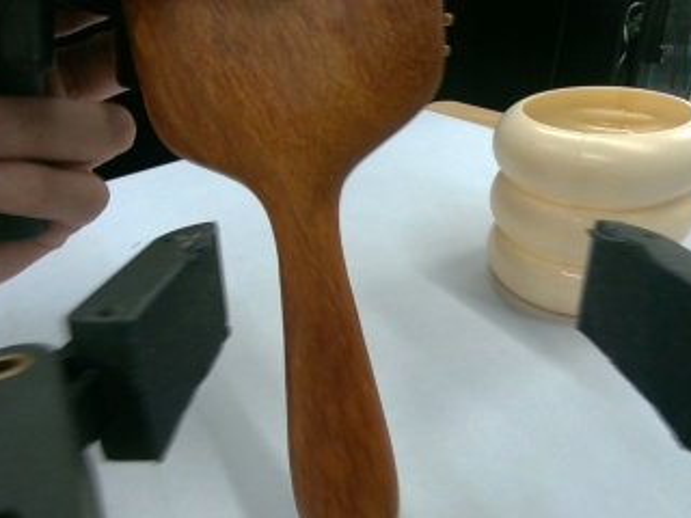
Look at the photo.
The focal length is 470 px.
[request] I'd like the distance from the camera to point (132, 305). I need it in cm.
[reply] 7.3 centimeters
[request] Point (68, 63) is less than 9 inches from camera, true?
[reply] yes
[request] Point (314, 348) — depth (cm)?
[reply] 12.3 centimeters
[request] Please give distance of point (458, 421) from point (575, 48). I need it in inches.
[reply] 57.5 inches
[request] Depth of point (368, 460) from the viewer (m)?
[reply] 0.122 meters
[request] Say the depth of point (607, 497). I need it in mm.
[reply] 167 millimeters
